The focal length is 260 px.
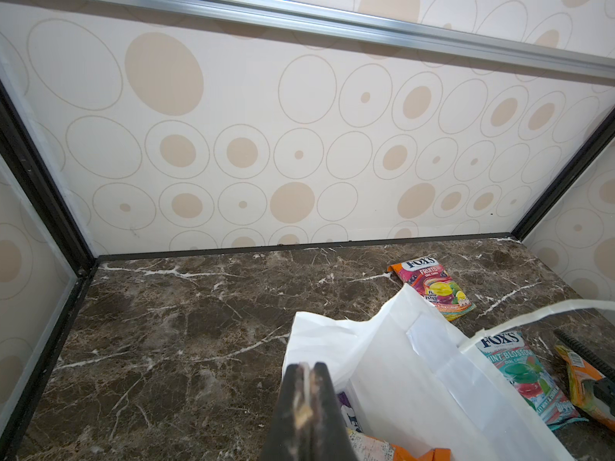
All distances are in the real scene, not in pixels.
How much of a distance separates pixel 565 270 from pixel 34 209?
1.247 meters

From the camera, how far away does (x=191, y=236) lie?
0.578 m

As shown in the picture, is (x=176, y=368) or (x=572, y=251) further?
(x=572, y=251)

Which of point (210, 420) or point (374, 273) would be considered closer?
point (210, 420)

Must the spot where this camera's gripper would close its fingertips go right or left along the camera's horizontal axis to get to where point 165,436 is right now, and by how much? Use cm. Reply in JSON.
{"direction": "left", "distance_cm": 18.6}

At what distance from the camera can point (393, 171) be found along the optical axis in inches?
23.81

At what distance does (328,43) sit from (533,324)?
2.239 feet

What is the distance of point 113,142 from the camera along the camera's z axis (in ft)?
1.390

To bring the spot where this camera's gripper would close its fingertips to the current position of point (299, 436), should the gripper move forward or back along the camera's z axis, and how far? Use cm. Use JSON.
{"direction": "back", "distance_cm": 3.0}

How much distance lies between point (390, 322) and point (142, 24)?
461 millimetres

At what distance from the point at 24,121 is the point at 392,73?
1.925 ft

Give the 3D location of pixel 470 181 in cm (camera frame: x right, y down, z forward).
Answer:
(42.8, -12.0, 68.1)

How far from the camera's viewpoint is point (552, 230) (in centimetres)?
77.3

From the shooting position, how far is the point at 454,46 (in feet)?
1.398

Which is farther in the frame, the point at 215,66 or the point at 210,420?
the point at 215,66

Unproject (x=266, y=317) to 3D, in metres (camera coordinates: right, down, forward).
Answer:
(-0.076, 0.152, 0.481)

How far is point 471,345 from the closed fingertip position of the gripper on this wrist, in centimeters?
16.6

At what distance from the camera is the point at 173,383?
382 millimetres

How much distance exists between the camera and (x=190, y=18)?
351mm

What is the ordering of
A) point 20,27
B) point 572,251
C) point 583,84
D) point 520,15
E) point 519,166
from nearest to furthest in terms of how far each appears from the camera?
1. point 20,27
2. point 520,15
3. point 583,84
4. point 519,166
5. point 572,251

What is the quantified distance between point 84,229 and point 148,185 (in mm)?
161

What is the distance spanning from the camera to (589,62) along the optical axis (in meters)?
0.504

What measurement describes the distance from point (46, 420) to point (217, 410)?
214 millimetres

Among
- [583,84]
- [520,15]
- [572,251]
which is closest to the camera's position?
[520,15]

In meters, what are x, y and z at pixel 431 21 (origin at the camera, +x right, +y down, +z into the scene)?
(0.201, -0.317, 0.420)

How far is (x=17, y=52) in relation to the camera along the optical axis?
33.1cm

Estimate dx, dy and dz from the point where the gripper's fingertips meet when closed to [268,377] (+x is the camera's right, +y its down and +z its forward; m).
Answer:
(-0.060, 0.167, 0.315)
